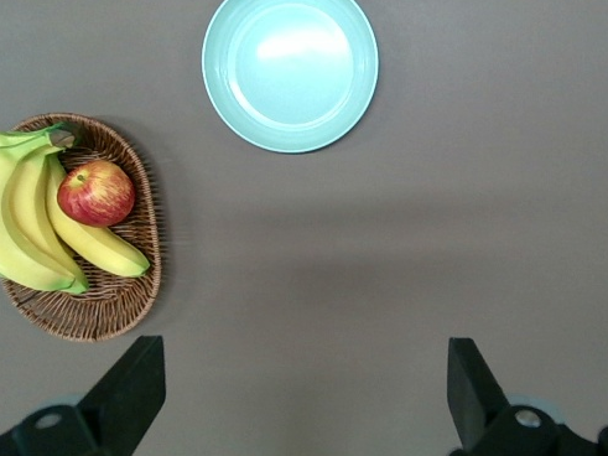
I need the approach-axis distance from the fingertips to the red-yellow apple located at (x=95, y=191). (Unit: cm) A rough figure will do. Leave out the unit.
36
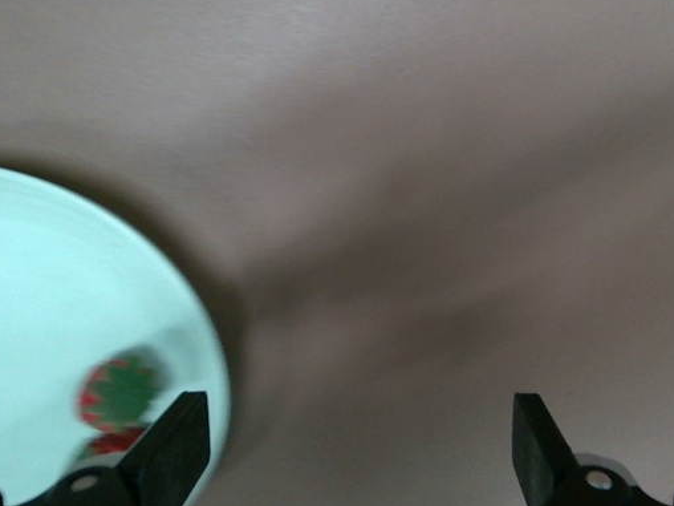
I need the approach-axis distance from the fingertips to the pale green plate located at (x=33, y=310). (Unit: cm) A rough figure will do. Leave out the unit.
6
